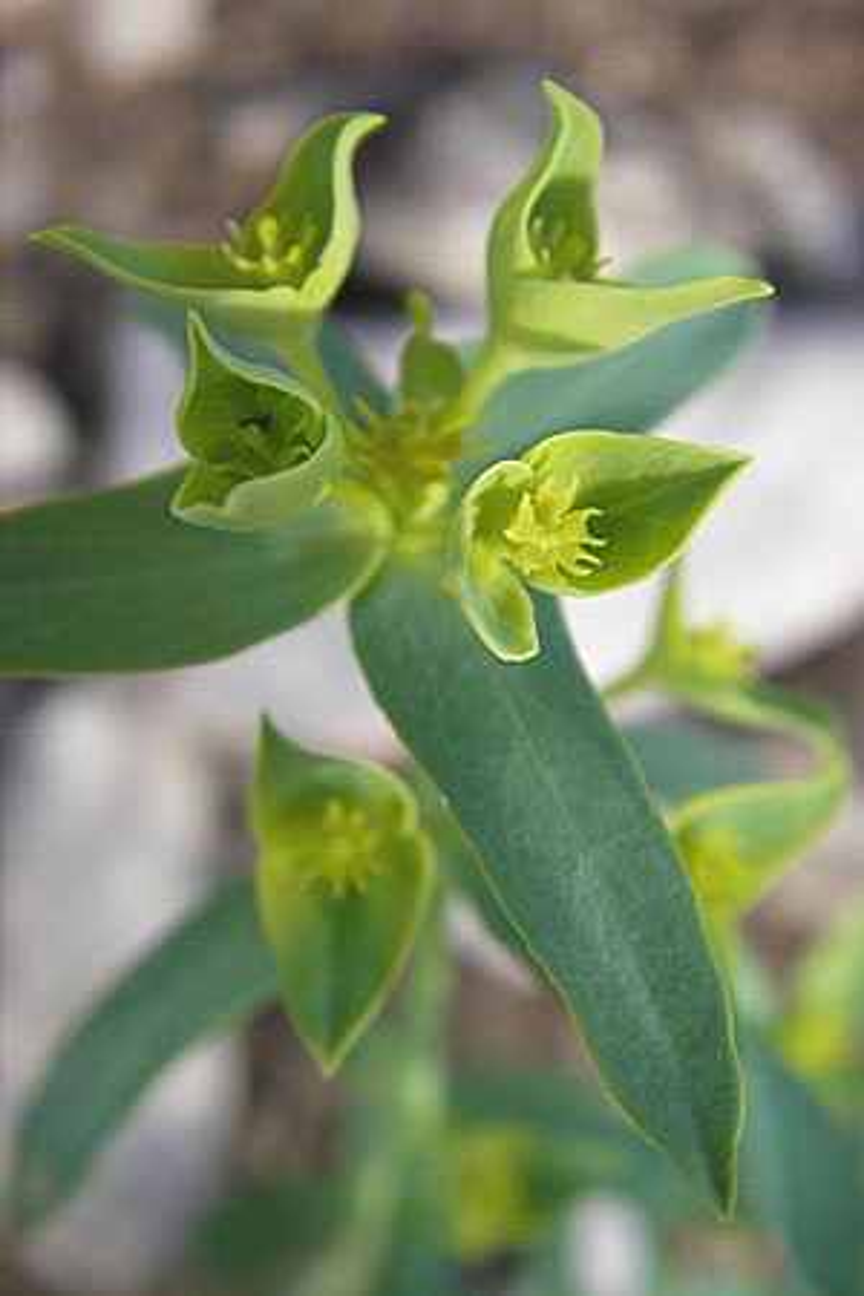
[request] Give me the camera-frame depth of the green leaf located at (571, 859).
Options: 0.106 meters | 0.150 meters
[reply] 0.106 meters
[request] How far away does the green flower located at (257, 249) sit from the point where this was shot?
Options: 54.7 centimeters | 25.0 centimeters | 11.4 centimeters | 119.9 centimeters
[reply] 11.4 centimeters
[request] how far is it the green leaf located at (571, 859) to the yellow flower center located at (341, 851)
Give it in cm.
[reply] 1.8 centimeters
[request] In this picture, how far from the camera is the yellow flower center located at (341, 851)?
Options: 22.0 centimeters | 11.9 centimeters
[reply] 11.9 centimeters
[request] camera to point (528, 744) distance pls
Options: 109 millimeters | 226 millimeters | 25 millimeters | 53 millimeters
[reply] 109 millimeters
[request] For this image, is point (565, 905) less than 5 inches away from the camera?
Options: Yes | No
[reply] Yes
